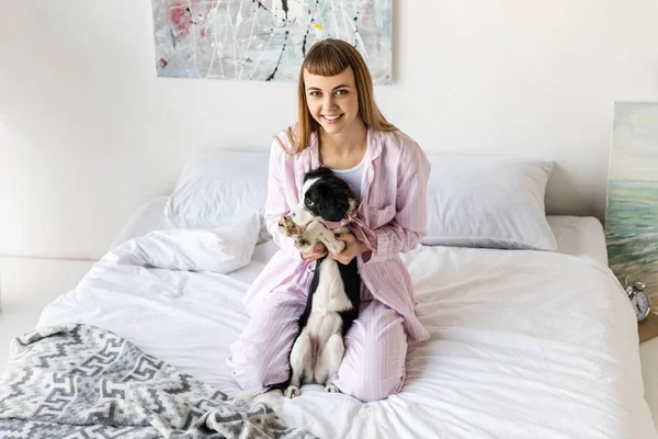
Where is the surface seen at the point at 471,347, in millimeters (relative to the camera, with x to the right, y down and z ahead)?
(337, 303, 1886)

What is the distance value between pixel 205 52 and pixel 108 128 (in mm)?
506

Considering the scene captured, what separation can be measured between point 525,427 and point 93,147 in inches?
81.3

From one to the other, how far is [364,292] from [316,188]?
351mm

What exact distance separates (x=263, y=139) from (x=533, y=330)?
1331 millimetres

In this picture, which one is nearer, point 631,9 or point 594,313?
point 594,313

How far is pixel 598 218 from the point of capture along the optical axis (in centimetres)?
277

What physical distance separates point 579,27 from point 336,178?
1.25m

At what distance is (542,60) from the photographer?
2615mm

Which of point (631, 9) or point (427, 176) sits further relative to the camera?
point (631, 9)

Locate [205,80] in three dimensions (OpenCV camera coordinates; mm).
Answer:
(-445, -501, 2865)

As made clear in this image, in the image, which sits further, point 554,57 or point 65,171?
point 65,171

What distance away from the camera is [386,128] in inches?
74.2

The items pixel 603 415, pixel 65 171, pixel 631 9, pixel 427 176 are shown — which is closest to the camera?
pixel 603 415

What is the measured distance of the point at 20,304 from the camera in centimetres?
286

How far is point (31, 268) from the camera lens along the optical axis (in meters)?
3.12

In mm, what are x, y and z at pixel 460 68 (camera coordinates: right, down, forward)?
(442, -508, 2676)

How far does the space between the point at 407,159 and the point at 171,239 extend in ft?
3.02

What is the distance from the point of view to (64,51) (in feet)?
9.61

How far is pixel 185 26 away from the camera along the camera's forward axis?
2.80 meters

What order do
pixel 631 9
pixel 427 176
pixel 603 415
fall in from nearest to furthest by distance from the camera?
pixel 603 415
pixel 427 176
pixel 631 9

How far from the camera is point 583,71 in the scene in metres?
2.60

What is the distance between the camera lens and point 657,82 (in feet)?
8.38
